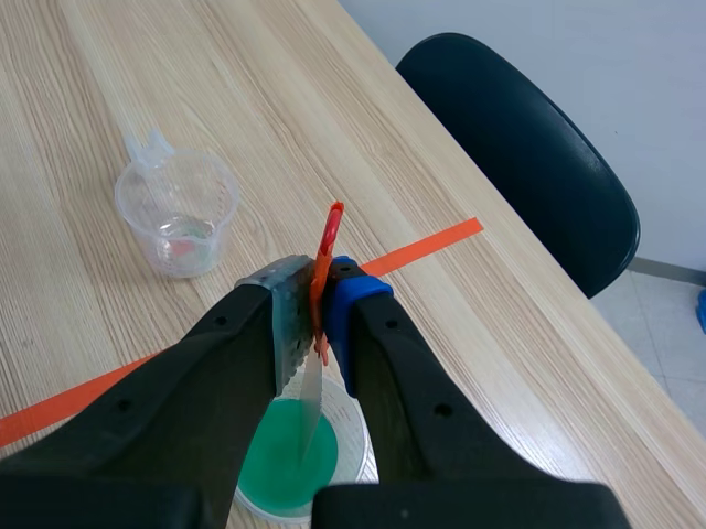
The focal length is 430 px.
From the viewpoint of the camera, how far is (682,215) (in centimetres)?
131.0

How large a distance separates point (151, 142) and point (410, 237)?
0.28 meters

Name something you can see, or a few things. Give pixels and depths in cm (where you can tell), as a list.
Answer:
- green cup (292, 456): 33.8 cm
- clip (325, 266)
- sheet (310, 413)

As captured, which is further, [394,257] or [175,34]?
[175,34]

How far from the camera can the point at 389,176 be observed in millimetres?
531

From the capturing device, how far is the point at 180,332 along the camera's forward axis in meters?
0.37

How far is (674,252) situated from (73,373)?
5.720ft

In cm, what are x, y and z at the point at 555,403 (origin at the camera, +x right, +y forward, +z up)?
(19.8, 43.3, -14.3)

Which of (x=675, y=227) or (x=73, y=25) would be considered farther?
(x=675, y=227)

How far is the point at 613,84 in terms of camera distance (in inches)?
37.67

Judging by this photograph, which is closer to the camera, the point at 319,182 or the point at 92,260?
the point at 92,260

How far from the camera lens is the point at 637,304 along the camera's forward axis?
147.7 cm

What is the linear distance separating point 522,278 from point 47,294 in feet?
1.56

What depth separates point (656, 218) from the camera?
1329 mm

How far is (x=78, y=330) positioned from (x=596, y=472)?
1.588 ft

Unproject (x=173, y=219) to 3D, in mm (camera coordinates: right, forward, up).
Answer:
(-184, 425, 42)

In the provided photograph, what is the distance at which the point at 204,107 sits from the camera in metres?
0.51

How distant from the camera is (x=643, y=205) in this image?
4.194 feet
